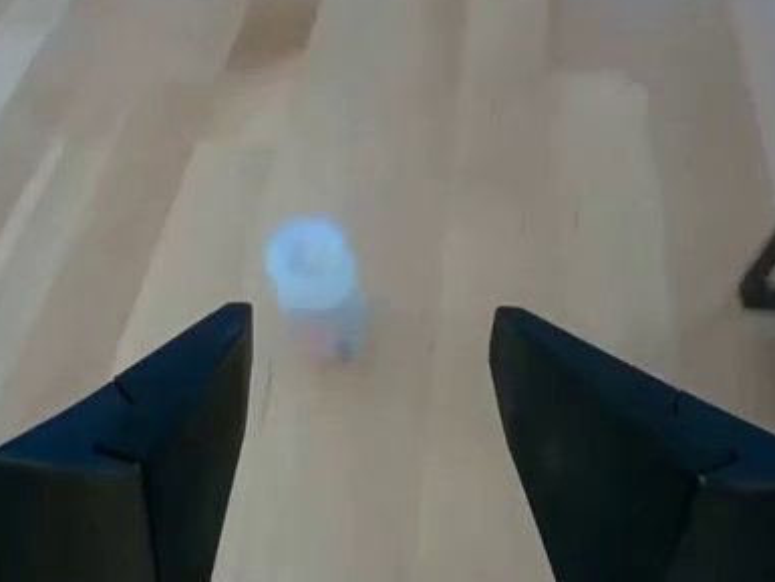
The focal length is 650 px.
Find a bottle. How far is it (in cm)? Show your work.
Location: (315, 282)
Endpoints: (278, 301), (357, 274)
Span in pixels = sqrt((357 - 278)^2 + (301 - 274)^2) = 83 px
Real span: about 3.2 cm
Depth = focal length * real span / span in pixels = 650 * 3.2 / 83 = 25.1 cm
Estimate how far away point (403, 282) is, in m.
0.294
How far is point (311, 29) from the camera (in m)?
0.408
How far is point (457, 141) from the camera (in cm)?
33.5
